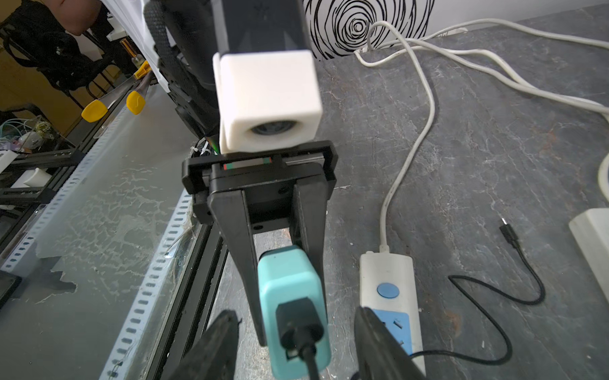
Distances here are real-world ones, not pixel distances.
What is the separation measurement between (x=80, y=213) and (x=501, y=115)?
77.0 centimetres

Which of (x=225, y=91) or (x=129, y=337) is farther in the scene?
(x=129, y=337)

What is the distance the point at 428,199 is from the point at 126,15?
0.390 meters

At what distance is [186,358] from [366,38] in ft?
2.075

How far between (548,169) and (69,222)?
794 mm

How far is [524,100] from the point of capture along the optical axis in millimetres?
335

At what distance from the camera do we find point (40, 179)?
1.804 ft

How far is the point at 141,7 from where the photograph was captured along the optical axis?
21.1cm

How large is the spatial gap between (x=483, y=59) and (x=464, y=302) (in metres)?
0.380

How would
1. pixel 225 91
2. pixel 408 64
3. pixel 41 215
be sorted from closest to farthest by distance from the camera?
pixel 225 91 < pixel 408 64 < pixel 41 215

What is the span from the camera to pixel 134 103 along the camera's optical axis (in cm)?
59.6

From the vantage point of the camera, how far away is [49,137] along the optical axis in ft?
3.073

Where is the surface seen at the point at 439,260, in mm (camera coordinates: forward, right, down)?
(256, 148, 72)

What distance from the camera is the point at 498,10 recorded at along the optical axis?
47.0cm

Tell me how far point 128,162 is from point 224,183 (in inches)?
20.50

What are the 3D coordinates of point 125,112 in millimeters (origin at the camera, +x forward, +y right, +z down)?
(636, -524, -212)

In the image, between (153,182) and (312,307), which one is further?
(153,182)

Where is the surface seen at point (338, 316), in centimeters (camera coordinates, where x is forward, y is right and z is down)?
(25.0, 3.6, 13.0)

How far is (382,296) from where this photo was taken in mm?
225

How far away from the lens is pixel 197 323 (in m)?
0.286

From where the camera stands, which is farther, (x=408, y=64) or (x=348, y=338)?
(x=408, y=64)

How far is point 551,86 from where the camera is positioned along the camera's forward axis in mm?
337

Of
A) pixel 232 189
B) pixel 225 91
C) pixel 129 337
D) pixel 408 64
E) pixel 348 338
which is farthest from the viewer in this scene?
pixel 408 64
